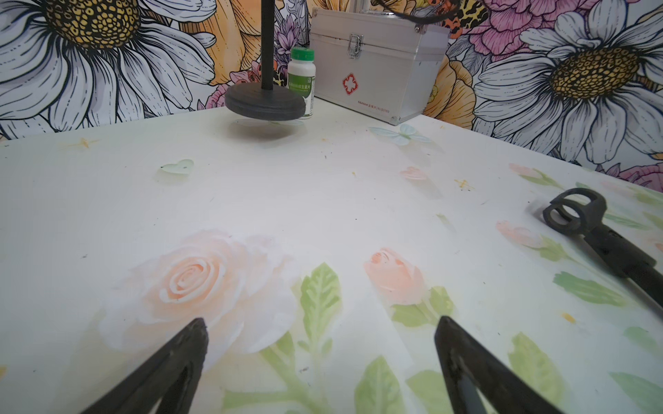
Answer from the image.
Measure how far point <469, 138> and point <201, 271> are from each other. (Unit: centimeters) Roughly is fine. Answer: 50 centimetres.
Compared with point <251, 62>, is point <201, 271> farther from the camera? Return a boolean. Answer: False
Now find how far point <125, 339> is from point <327, 229>. (Unit: centimeters) Roughly is fine. Answer: 16 centimetres.
